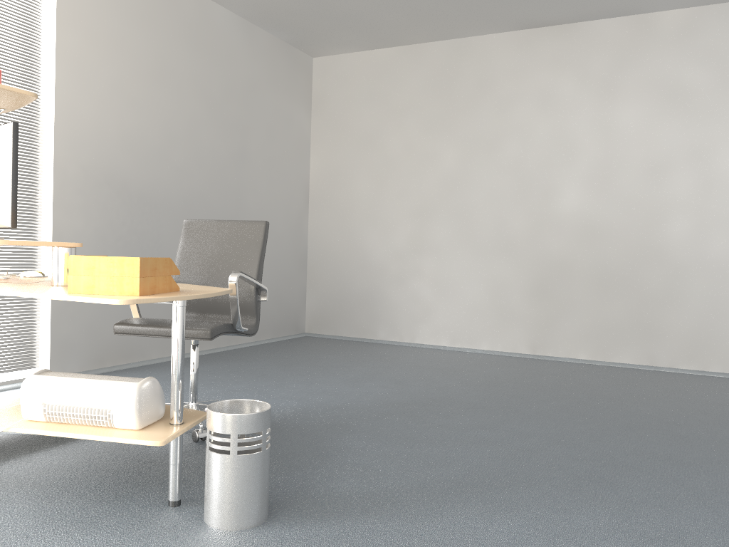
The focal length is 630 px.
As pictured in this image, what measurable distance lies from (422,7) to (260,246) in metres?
3.11

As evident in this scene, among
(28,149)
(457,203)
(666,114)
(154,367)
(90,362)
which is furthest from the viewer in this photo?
(457,203)

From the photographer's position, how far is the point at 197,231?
11.2ft

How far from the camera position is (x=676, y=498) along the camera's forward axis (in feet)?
7.79

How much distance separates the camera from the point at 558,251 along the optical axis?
5.65 metres

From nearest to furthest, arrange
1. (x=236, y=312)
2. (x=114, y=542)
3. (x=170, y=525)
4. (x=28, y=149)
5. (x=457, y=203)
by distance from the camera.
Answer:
(x=114, y=542)
(x=170, y=525)
(x=236, y=312)
(x=28, y=149)
(x=457, y=203)

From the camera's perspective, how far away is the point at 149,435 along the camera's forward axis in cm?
201

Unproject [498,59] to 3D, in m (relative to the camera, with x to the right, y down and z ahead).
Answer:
(1.25, -1.99, 5.88)

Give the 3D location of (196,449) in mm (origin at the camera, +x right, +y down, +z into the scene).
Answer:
(-741, 775, 2777)

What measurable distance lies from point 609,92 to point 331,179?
281 cm

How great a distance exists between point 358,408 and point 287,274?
10.1 ft

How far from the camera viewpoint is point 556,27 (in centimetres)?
564

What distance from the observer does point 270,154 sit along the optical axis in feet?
20.2

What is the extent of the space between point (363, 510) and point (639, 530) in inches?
36.0

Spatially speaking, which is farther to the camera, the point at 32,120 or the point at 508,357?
the point at 508,357

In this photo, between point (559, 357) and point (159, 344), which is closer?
point (159, 344)

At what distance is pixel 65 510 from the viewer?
209cm

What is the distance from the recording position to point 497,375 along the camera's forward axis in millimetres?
4806

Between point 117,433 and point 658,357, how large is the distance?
4617 mm

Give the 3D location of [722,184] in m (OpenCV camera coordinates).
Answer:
(2.88, -0.71, 5.07)

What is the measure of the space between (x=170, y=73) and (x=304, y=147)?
1.98 m

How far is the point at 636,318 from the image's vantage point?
17.6 feet
